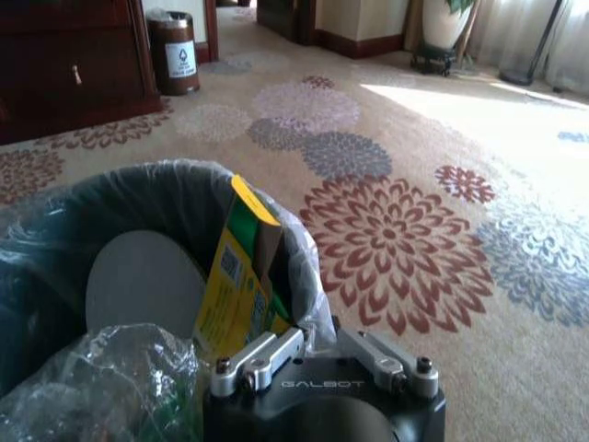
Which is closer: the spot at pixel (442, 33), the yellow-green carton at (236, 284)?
The yellow-green carton at (236, 284)
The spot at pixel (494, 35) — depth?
7.8 ft
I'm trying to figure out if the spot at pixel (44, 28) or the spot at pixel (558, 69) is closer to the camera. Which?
The spot at pixel (44, 28)
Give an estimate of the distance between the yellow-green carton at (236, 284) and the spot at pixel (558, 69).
9.2 ft
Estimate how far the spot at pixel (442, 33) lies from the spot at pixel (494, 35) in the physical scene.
2.3 ft
